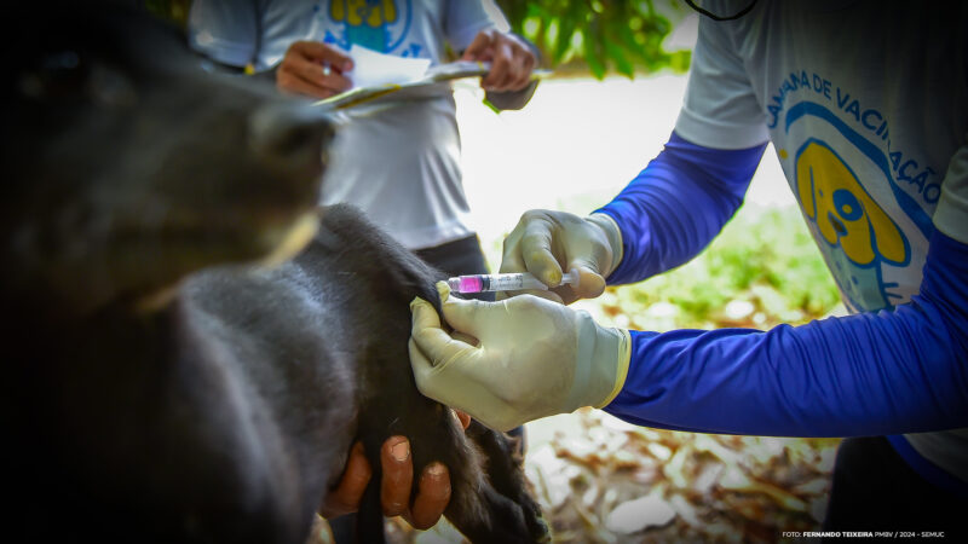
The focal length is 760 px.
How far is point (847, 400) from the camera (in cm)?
58.1
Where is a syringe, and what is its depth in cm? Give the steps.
Position in the image: (505, 282)
Endpoints: (448, 284), (577, 278)
Apparent span = sqrt((577 - 448)^2 + (284 - 278)^2) = 129 px
Physical span: about 12.2 cm
Distance from the camera = focal length * physical span / apparent span = 760 * 12.2 / 129 = 71.9 cm
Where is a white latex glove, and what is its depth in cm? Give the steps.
Position in the image: (514, 357)
Endpoints: (410, 347), (626, 369)
Apparent span = sqrt((626 - 410)^2 + (369 - 347)^2) = 217 px
Physical span: about 17.4 cm
Distance from the camera = focal length * physical span / apparent span = 760 * 17.4 / 217 = 60.9 cm
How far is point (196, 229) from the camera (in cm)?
36.9
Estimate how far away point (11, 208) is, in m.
0.365
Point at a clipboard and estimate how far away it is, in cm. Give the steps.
Position in the image: (415, 87)
Endpoints: (313, 104), (548, 70)
Apparent span = sqrt((548 - 313)^2 + (104 - 70)^2) = 237 px
Physical span: about 25.3 cm
Distance from the camera = focal length * physical span / apparent span = 760 * 25.3 / 237 = 81.1 cm
